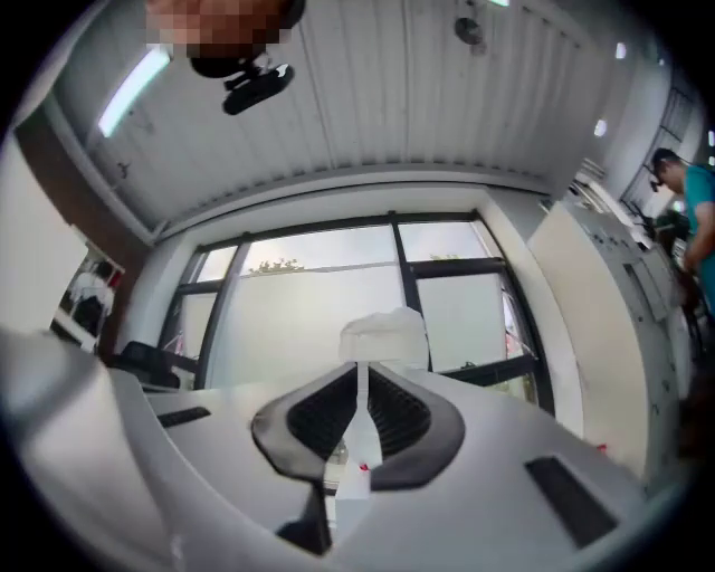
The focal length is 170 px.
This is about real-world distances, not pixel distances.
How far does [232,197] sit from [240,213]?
294mm

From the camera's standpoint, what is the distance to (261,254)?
1656 millimetres

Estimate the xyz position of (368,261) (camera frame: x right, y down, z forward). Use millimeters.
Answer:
(53, -166, 1416)

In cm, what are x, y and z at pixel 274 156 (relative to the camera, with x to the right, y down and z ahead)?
(-84.7, -120.5, 130.3)

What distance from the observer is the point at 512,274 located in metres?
1.095

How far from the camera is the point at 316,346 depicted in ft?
3.599

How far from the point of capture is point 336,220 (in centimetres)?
168.8

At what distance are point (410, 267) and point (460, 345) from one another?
0.684 m

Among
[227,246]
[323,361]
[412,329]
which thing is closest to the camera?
[412,329]

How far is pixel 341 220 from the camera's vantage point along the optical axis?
168.2cm

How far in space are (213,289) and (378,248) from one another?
1.734 metres

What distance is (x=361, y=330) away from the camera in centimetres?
46.1

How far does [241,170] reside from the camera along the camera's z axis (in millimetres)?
1352

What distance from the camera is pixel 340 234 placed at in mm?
1646

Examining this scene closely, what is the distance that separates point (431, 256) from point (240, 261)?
1.942 m

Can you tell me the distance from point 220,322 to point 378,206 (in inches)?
72.34

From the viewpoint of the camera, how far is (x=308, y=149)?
4.227 feet

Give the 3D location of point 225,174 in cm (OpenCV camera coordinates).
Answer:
(-148.5, -116.1, 134.8)

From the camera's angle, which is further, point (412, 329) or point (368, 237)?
point (368, 237)

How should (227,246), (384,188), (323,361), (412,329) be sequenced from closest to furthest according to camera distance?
1. (412,329)
2. (323,361)
3. (384,188)
4. (227,246)

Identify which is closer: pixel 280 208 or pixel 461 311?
pixel 461 311

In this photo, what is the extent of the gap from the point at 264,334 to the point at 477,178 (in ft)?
7.849

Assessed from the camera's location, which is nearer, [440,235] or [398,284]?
[398,284]
